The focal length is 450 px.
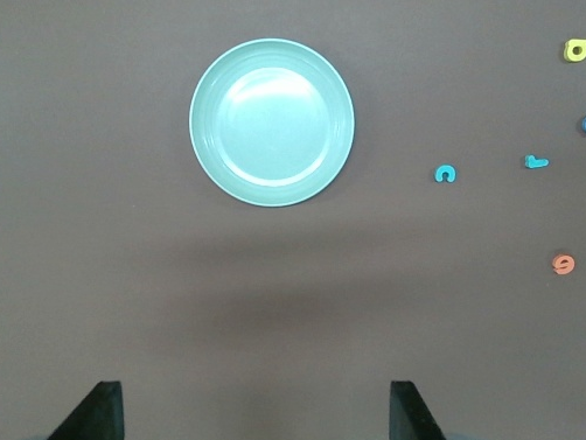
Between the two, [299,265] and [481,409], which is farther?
[481,409]

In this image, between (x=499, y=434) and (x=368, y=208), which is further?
(x=499, y=434)

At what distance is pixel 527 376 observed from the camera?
2.077 feet

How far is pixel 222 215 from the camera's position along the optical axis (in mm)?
586

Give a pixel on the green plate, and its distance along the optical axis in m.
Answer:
(271, 121), 0.558 m

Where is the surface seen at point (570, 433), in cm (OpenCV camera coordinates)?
(39.8, 30.7, 65.1)

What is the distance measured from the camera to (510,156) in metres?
0.574

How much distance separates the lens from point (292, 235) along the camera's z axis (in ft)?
1.942

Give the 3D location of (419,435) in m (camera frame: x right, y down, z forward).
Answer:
(0.032, 0.056, 0.116)

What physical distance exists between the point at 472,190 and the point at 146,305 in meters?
0.456

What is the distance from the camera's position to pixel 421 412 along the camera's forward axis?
12.6 cm

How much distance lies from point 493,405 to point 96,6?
2.438 feet

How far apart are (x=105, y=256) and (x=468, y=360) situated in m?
0.514

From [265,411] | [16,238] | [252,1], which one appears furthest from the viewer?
[265,411]

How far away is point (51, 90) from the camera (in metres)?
0.553

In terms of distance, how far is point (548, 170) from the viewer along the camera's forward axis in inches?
22.74

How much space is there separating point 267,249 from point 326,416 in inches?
10.18

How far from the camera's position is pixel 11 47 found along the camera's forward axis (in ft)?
1.781
